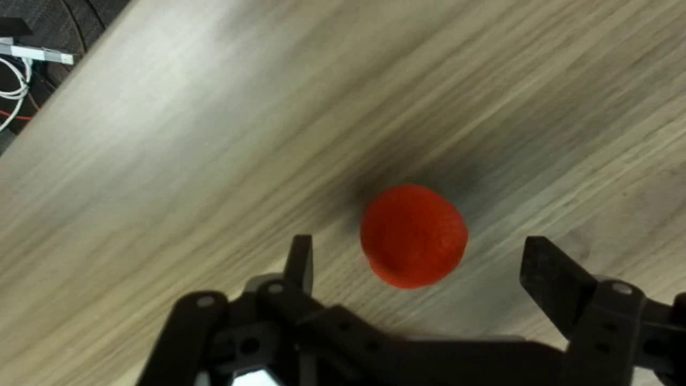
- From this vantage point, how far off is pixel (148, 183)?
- 18.5 cm
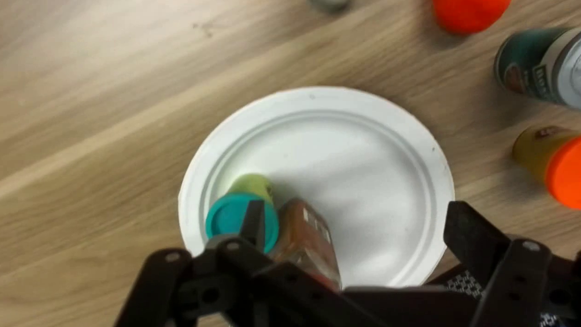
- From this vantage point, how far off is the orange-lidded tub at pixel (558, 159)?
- 21.6 cm
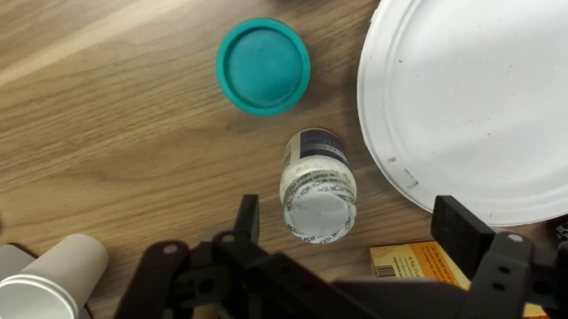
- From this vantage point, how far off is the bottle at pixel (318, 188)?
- 16.9 cm
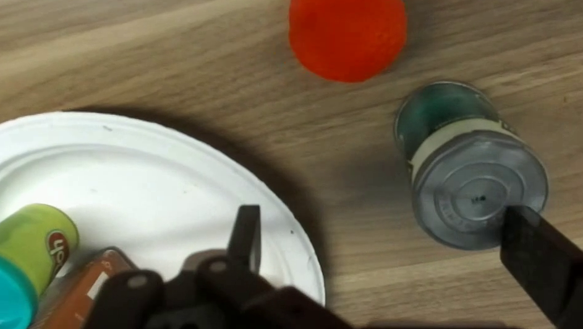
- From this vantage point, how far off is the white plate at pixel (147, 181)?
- 23.9 cm
